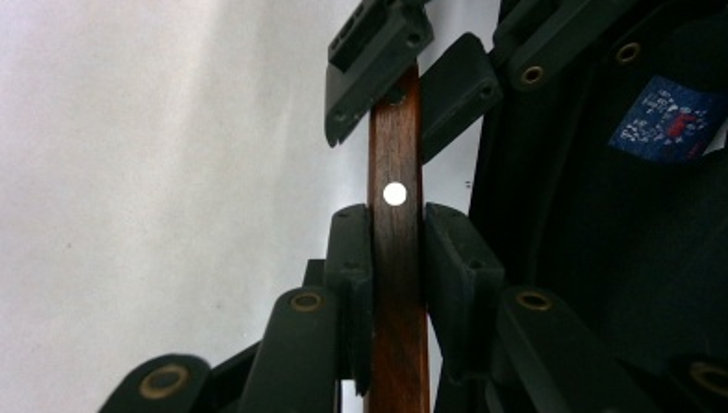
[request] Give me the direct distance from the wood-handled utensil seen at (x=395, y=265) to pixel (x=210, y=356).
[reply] ~0.095 m
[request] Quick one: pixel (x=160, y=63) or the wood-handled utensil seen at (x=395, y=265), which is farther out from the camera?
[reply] pixel (x=160, y=63)
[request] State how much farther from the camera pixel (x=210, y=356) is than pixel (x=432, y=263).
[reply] ~0.061 m
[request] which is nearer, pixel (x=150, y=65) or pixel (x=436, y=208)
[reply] pixel (x=436, y=208)
